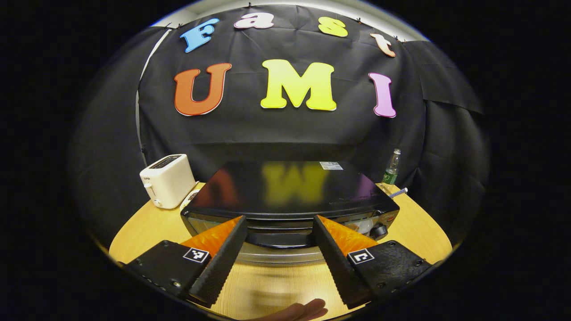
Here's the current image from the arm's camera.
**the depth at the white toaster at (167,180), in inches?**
Roughly 13.5 in

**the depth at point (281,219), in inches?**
Roughly 5.9 in

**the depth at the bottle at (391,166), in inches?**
Roughly 16.9 in

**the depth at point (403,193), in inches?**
Roughly 17.6 in

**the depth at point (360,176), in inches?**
Roughly 9.9 in

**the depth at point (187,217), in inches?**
Roughly 5.8 in

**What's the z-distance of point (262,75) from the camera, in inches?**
Roughly 20.0 in

